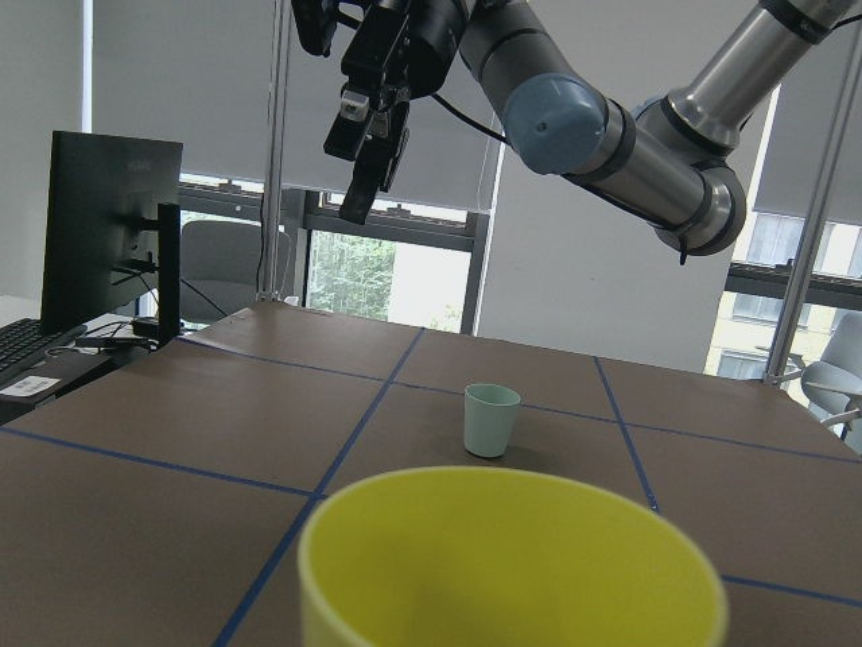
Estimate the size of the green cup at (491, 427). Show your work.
Actual span ≈ 10.3 cm
Endpoints: (491, 457), (493, 385)
Span in the image = √((493 − 491)² + (457 − 385)²) = 72 px
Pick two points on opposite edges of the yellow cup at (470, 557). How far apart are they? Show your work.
Actual span ≈ 7.3 cm
Endpoints: (299, 557), (705, 557)
Span in the image = 705 − 299 = 406 px
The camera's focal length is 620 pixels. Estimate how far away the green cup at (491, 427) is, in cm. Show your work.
Distance = focal length × actual span / span in the image = 620 × 10.3 / 72 = 88.7 cm
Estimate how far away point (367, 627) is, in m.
0.130
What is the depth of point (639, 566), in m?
0.126
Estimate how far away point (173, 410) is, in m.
0.852
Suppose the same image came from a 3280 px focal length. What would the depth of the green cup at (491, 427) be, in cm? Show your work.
Distance = focal length × actual span / span in the image = 3280 × 10.3 / 72 = 469.2 cm
